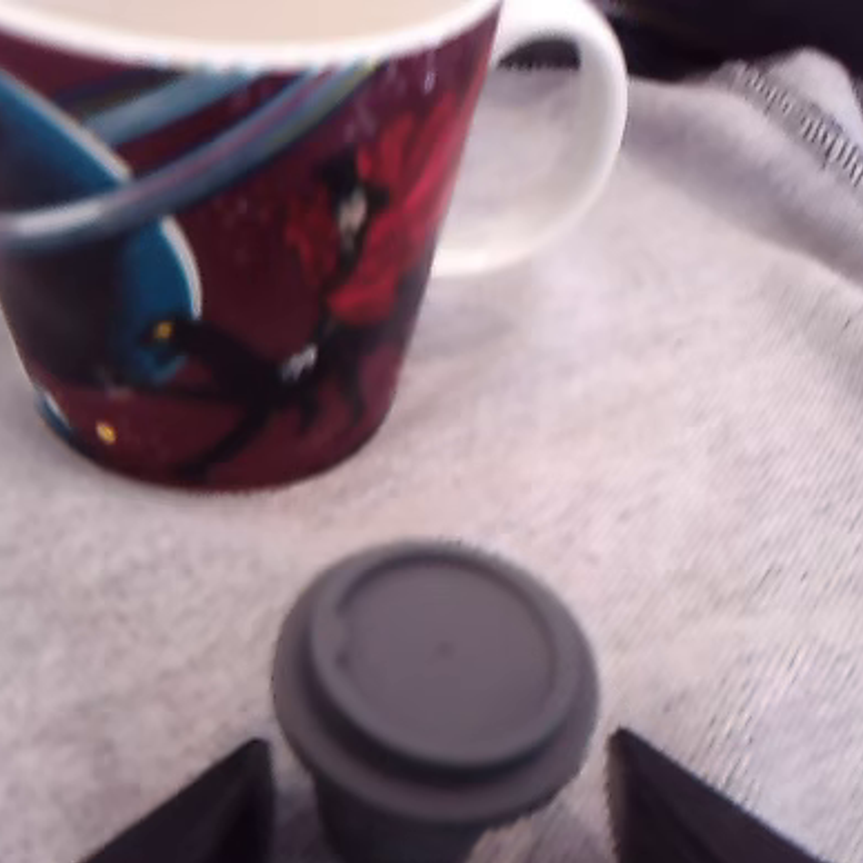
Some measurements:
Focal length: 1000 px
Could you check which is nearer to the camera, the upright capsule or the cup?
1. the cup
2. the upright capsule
2
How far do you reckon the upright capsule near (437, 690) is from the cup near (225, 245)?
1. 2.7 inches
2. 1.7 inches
1
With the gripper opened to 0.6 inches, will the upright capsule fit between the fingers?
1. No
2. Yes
1
